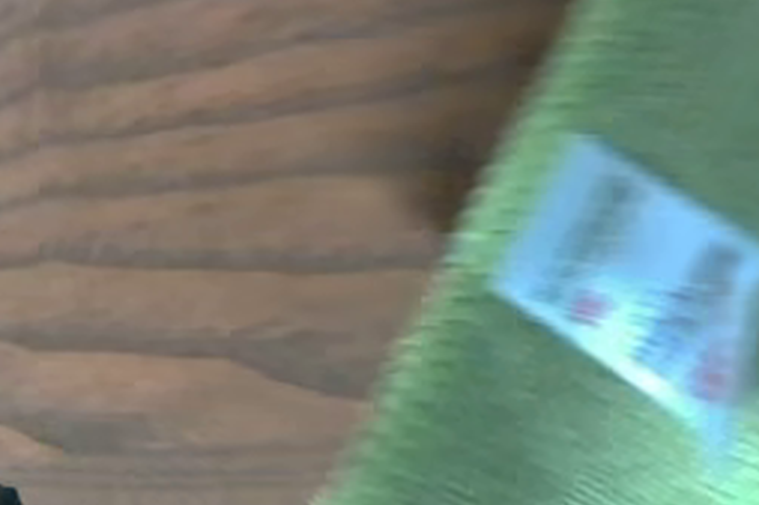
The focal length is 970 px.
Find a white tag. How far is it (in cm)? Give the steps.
Position in the image: (640, 279)
Edge pixels: (533, 212), (752, 358)
Size in the image = sqrt((752 - 533)^2 + (358 - 212)^2) = 263 px
Real size: about 3.1 cm
Distance from the camera = focal length * real size / size in the image = 970 * 3.1 / 263 = 11.4 cm
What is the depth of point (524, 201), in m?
0.121
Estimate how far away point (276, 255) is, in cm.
15.6
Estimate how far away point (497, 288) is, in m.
0.121
